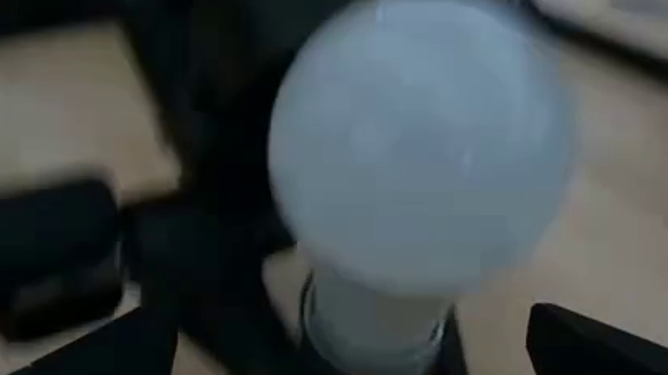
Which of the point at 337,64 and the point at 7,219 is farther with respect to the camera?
the point at 7,219

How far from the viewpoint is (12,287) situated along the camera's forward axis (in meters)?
0.117

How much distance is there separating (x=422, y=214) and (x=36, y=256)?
0.089 meters

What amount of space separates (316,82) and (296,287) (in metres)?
0.175

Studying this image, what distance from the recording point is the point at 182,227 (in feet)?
0.453

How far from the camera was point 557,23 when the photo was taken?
524 mm

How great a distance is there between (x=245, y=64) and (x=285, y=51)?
0.012 metres

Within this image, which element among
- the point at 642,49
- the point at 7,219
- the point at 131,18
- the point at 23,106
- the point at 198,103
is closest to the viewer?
the point at 7,219

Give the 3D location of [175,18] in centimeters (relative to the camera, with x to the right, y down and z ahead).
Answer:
(-4.9, -5.2, 16.4)

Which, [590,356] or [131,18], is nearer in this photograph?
[590,356]

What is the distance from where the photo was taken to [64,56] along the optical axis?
445mm

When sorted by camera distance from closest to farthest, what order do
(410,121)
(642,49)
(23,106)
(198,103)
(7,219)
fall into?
(410,121), (7,219), (198,103), (23,106), (642,49)

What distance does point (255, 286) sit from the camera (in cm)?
14.0

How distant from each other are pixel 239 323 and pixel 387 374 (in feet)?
0.130

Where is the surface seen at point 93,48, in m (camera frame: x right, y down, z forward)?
(-0.210, -0.122, 0.459)

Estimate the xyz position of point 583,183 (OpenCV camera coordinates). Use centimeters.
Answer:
(15.3, -0.2, 33.4)

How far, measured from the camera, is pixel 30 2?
46.9 centimetres

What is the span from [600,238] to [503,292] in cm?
7.6

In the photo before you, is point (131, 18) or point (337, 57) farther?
point (131, 18)

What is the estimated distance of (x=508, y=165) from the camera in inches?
3.40

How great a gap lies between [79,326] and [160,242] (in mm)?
42

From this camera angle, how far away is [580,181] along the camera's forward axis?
336mm

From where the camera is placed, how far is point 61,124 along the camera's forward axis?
0.357m
